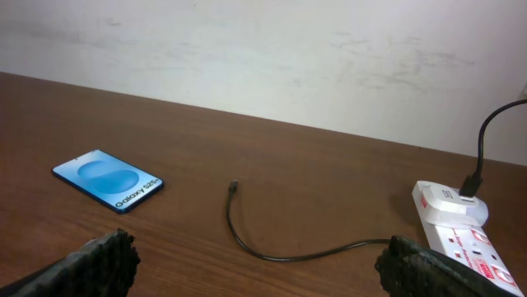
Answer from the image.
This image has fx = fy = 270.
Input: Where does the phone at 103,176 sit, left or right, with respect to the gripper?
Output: left
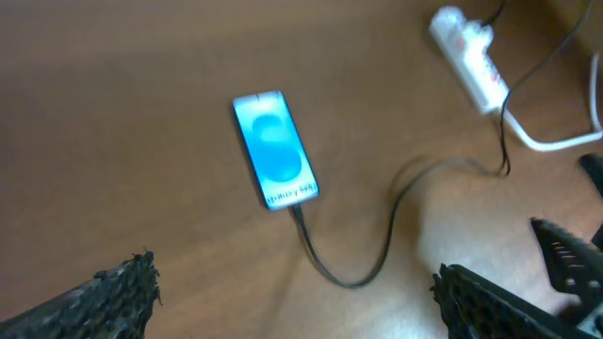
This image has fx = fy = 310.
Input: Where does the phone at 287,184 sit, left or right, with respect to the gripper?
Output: left
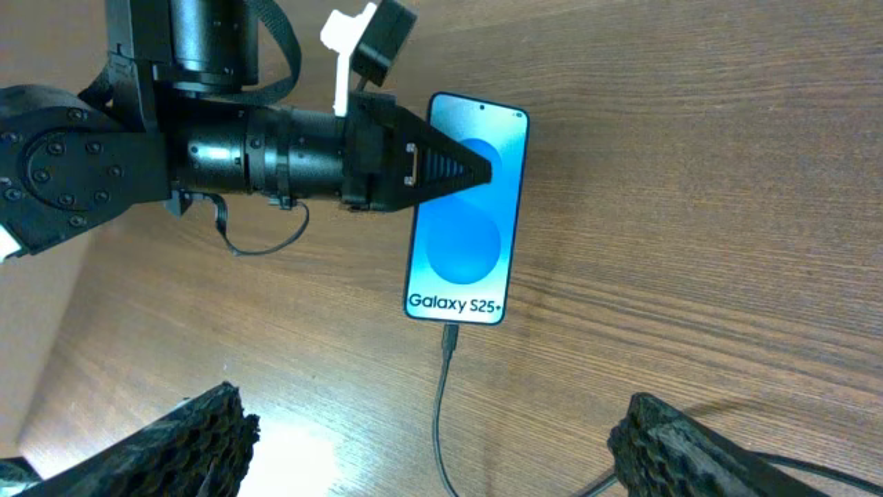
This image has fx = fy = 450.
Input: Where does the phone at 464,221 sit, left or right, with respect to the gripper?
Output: right
